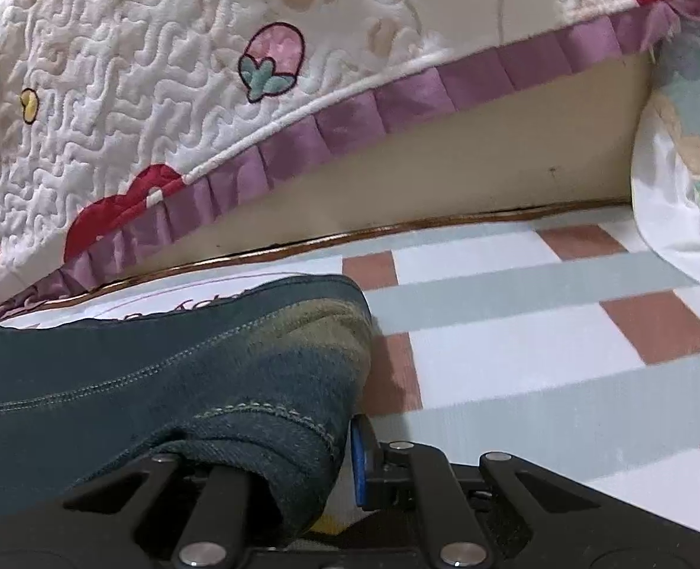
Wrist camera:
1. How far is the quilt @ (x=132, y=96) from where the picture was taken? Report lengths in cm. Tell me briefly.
The distance between the lens and the quilt @ (x=132, y=96) is 38cm.
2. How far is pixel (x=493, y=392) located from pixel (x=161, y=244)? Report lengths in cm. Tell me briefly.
From pixel (x=493, y=392) to pixel (x=161, y=244) it is 38cm.
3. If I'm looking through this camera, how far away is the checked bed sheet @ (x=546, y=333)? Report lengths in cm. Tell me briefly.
From where the picture was taken, the checked bed sheet @ (x=546, y=333) is about 26cm away.
